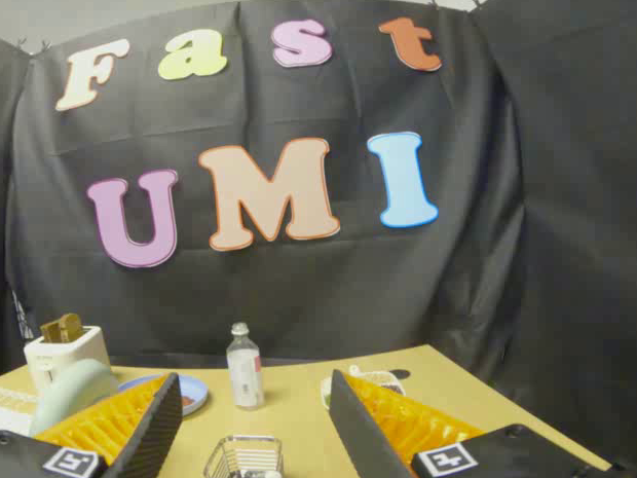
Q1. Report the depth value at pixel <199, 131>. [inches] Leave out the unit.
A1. 34.1

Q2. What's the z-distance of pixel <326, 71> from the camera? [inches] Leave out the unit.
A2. 35.7

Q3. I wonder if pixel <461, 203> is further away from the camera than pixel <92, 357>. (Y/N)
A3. Y.

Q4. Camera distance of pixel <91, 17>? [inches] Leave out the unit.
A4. 31.5

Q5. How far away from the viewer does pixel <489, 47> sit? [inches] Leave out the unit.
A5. 34.6

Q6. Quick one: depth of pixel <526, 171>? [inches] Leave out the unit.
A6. 33.8

